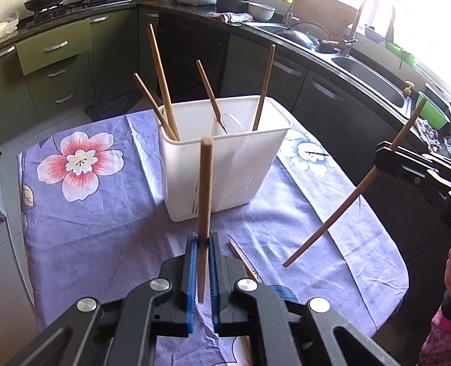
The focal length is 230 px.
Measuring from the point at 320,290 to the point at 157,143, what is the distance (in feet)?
1.22

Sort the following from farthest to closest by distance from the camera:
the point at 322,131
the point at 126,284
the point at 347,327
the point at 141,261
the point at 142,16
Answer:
the point at 142,16, the point at 322,131, the point at 141,261, the point at 126,284, the point at 347,327

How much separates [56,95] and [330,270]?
1.75 metres

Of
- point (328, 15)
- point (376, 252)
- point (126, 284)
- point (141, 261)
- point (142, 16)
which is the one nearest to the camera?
point (126, 284)

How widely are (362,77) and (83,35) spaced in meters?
1.56

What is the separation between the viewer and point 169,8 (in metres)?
1.01

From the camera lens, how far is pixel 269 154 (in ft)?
0.89

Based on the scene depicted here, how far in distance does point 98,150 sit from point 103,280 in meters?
0.24

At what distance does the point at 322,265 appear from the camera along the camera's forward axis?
320 mm

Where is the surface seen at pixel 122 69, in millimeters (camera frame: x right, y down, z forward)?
(-758, -865, 1482)

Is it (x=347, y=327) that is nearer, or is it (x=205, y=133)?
(x=347, y=327)

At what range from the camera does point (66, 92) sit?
125.3cm

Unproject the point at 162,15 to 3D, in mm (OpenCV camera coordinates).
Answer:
(-343, -1002, 1075)

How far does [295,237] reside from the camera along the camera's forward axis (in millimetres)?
342

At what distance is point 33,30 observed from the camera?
2.477 feet

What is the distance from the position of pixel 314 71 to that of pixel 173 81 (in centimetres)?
96.3

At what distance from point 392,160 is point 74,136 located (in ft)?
1.63

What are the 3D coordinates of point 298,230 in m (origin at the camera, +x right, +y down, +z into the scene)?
(0.118, 0.075, 0.352)

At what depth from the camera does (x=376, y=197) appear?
75.3 centimetres

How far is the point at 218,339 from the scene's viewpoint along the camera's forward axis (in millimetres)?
232

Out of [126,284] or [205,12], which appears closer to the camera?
[126,284]

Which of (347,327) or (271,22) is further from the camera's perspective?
(271,22)

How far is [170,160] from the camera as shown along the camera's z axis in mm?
216
